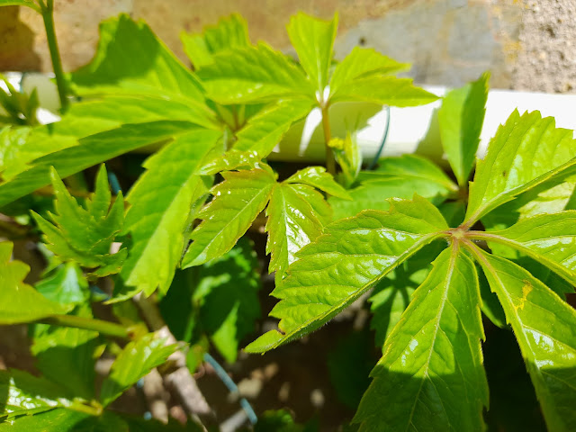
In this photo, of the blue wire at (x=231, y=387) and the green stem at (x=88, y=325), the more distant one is the blue wire.
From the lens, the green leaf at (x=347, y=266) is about 0.154 metres away.
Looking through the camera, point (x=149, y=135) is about 0.189 metres away.
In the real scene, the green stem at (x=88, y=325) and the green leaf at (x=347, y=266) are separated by 0.100 metres, point to point.
